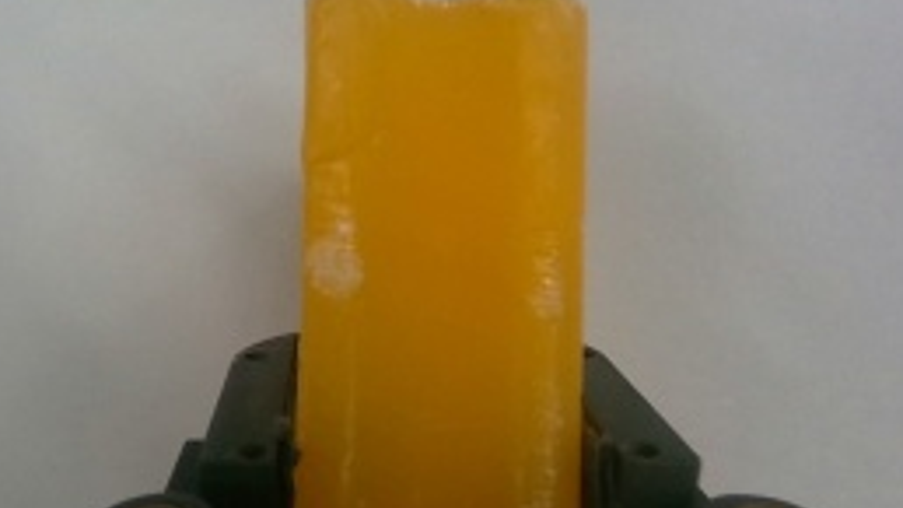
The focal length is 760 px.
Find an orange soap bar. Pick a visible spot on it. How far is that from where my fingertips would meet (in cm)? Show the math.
Where the fingertips would meet: pixel (408, 397), depth ≈ 11.2 cm
Orange soap bar: pixel (446, 113), depth ≈ 8.1 cm
Ahead = object depth − fingertip depth = 8.1 − 11.2 = -3.1 cm
Right of the fingertips ≈ 0.2 cm
Down from the fingertips ≈ -3.2 cm
Distance = √(ahead² + right² + down²) = √((-3.1)² + 0.2² + (-3.2)²) = 4.5 cm
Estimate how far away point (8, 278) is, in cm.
14.1
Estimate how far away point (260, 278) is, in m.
0.141
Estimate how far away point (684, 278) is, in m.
0.140
